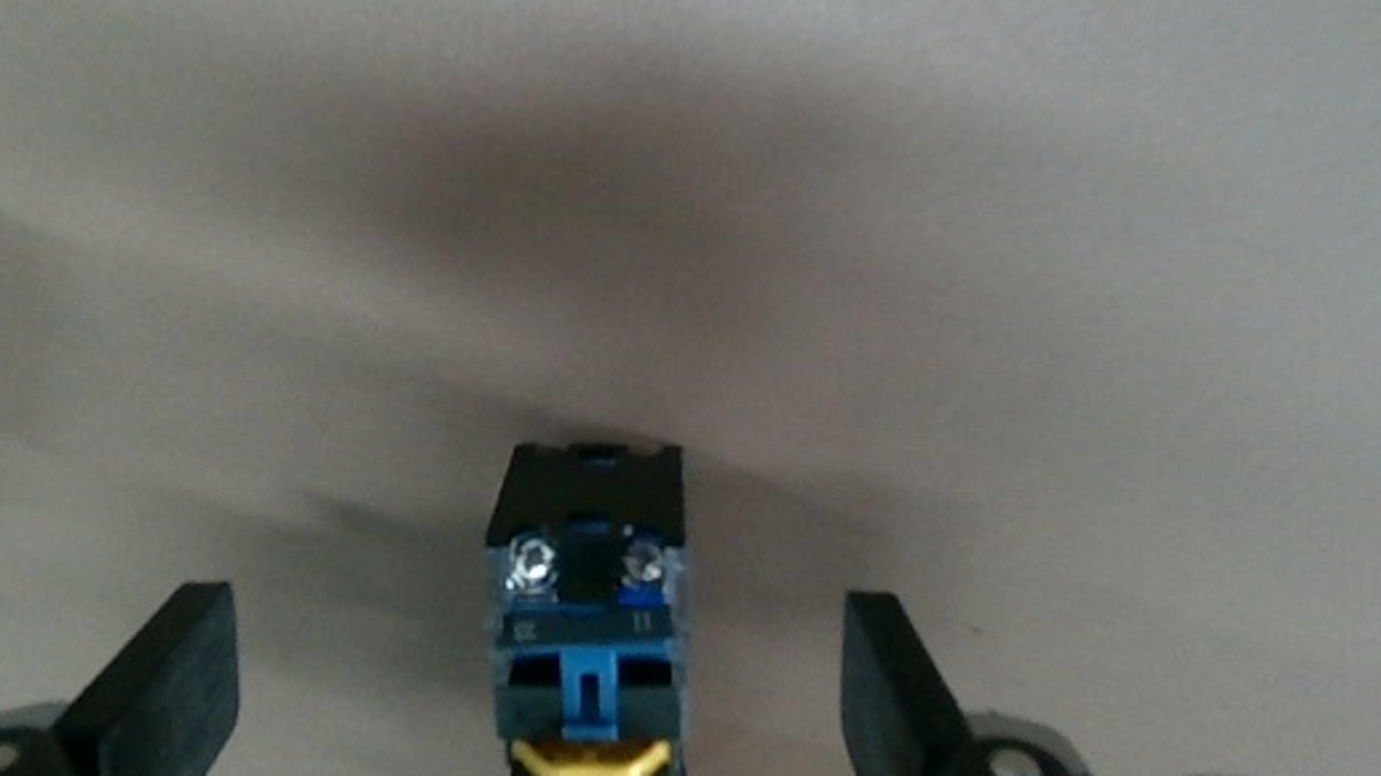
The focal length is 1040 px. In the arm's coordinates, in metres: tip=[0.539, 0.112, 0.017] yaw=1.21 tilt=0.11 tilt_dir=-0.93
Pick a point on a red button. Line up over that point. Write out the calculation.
Red button: at (590, 651)
Going straight down, the gripper lands at: (548, 616)
Gap right in the image ≈ 0.008 m
Gap up in the image ≈ 0.002 m
Image right, in the arm's axes = (cos(yaw), sin(yaw)) = (cos(1.21), sin(1.21)) = (0.353, 0.936)
Image up, in the arm's axes = (-sin(yaw), cos(yaw)) = (-0.936, 0.353)
Move = gap right * image right + gap up * image up = 0.008 * (0.353, 0.936) + 0.002 * (-0.936, 0.353) = (0.001, 0.008) m
New position = tip + move = (0.539, 0.112) + (0.001, 0.008) = (0.540, 0.120) m
Distance to move = sqrt(0.001^2 + 0.008^2) = 0.008 m
Already lined up (within 0.02 m)? 0.008 < 0.02, so yes
